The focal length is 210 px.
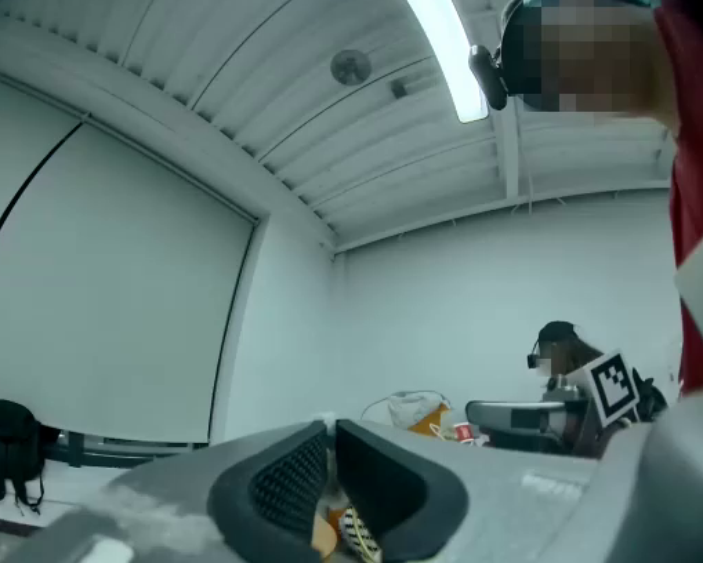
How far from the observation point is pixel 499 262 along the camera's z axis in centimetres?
172.0

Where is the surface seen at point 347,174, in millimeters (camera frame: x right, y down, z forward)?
(-22, -1002, 1880)

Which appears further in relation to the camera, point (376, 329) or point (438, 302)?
point (376, 329)

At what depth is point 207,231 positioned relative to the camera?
144.6 centimetres

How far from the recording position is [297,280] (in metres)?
1.970

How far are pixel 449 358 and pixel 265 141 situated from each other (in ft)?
7.757

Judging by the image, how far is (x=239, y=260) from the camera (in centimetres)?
166.2

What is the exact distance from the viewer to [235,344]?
1.279 metres

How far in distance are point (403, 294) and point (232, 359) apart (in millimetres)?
1615

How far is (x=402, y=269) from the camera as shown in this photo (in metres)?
2.171

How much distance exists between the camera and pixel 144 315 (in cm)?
90.8

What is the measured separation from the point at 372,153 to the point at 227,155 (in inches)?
47.55

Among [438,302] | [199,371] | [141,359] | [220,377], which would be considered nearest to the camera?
[141,359]

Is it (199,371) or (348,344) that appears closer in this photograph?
(199,371)

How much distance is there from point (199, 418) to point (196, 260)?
3.835ft

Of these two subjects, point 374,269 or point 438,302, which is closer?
point 438,302

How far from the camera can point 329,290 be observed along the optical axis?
2404 mm

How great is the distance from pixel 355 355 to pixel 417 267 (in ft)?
3.548

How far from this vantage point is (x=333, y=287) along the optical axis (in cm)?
243.6

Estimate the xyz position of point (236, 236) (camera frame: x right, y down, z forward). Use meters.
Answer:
(-1.005, -0.426, 1.686)

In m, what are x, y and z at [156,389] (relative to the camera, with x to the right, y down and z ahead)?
(-1.188, 0.638, 0.838)

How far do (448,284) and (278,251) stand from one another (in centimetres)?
157.7

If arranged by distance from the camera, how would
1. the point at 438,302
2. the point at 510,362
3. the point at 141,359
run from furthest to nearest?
the point at 438,302
the point at 510,362
the point at 141,359
